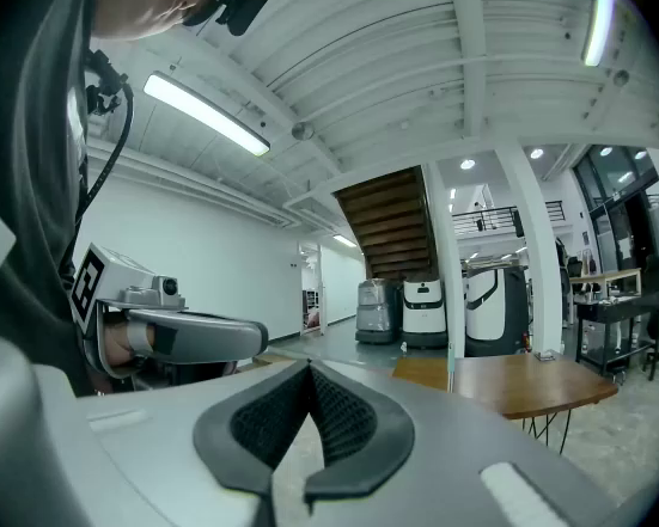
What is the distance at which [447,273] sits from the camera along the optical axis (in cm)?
204.1

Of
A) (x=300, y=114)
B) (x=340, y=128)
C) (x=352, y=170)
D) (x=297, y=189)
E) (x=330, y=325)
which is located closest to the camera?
(x=300, y=114)

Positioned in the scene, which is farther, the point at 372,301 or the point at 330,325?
the point at 330,325

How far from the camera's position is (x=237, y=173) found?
7.136 ft

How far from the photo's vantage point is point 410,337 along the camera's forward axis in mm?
2388

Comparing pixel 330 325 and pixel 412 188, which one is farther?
pixel 330 325

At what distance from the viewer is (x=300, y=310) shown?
12.227ft

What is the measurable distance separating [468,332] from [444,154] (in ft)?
6.86

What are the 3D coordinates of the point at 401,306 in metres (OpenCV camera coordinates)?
(1.296, 0.764, 3.122)

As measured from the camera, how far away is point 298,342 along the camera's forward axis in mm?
3114

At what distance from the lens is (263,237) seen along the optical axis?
3.04m

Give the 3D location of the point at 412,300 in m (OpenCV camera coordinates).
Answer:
(1.190, 0.525, 2.481)

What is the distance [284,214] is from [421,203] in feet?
7.06

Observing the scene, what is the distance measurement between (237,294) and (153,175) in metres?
1.88

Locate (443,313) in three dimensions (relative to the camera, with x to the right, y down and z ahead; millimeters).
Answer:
(1620, 698, 2326)

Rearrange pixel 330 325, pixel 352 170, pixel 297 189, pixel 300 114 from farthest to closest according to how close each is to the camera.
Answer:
pixel 330 325 → pixel 297 189 → pixel 352 170 → pixel 300 114

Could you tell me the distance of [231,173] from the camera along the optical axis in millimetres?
2147

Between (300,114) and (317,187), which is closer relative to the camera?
(300,114)

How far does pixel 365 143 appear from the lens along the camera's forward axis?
1.93m

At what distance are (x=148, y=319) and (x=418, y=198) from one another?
9.985 feet

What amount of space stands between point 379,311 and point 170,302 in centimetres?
296.8

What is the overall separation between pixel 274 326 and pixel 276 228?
1.84m

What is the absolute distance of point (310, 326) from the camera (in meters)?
4.45
